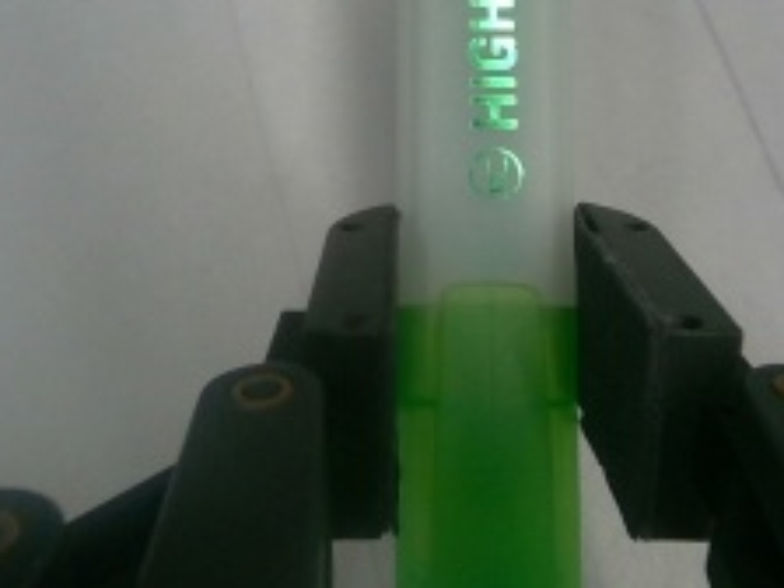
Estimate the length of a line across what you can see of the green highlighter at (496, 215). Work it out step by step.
Actual size ≈ 1.9 cm
Edge pixels: (404, 215), (568, 215)
Apparent size = 568 − 404 = 164 px
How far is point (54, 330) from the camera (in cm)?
14.0
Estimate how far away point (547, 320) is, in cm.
8.3
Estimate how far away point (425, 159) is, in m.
0.086
